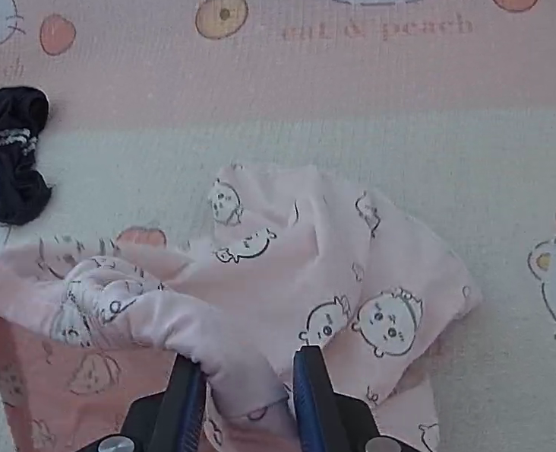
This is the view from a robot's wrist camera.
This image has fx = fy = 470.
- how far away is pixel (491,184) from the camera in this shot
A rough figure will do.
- 344 mm
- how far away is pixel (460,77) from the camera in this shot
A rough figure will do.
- 415 mm
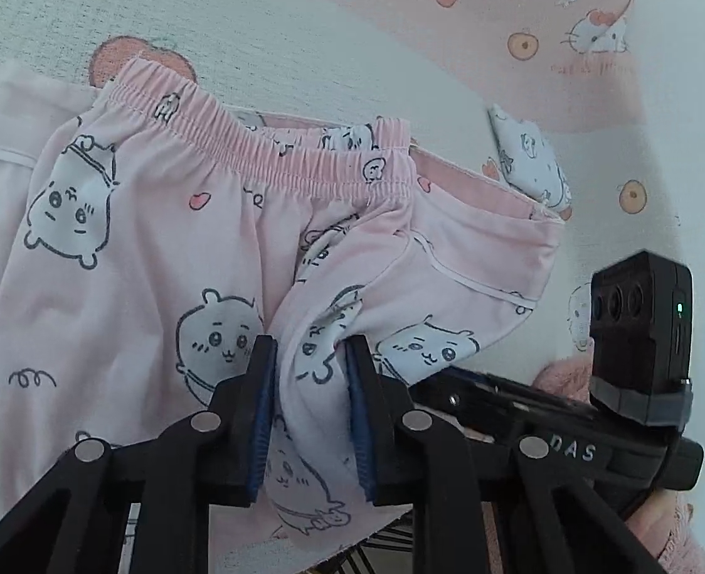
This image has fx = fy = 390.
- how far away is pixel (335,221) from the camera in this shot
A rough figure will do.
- 139 mm
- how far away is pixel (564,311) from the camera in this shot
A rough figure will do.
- 551 mm
